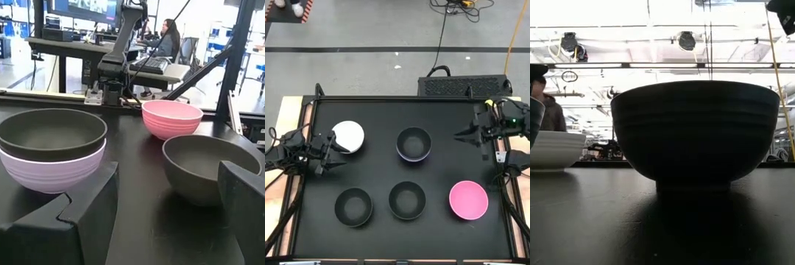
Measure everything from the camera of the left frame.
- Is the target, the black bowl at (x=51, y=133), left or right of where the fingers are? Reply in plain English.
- Should be left.
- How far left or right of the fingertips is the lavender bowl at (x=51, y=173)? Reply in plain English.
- Estimate: 13.2 cm left.
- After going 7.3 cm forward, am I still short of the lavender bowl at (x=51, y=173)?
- Yep
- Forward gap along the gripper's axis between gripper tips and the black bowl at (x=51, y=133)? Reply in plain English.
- Approximately 29.1 cm.
